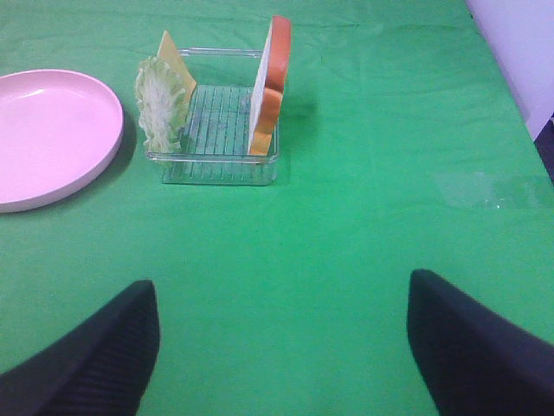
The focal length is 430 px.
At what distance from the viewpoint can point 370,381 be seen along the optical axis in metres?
0.337

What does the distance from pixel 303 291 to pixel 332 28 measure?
0.454 m

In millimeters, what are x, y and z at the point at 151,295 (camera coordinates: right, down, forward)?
(-33, 27, 114)

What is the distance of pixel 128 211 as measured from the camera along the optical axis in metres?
0.433

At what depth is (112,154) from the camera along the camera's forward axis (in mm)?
457

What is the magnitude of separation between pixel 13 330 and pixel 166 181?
188mm

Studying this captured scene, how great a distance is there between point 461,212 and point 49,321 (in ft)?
1.301

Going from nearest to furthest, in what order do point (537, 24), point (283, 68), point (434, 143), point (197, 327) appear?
1. point (197, 327)
2. point (283, 68)
3. point (434, 143)
4. point (537, 24)

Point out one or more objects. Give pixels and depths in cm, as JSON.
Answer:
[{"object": "square yellow-orange cheese slice", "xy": [174, 56], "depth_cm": 52.2}, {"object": "pale green ruffled lettuce leaf", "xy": [162, 99], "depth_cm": 45.7}]

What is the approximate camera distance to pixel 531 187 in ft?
1.561

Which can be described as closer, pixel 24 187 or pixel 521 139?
pixel 24 187

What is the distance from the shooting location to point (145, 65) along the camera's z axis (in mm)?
419

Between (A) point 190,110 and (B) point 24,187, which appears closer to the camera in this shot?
(B) point 24,187

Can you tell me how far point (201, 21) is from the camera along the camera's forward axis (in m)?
0.673

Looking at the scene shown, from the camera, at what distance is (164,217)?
430 millimetres

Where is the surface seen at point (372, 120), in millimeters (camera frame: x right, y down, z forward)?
(118, -89, 538)

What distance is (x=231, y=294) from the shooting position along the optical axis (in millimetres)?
379

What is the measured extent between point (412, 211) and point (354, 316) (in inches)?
5.36
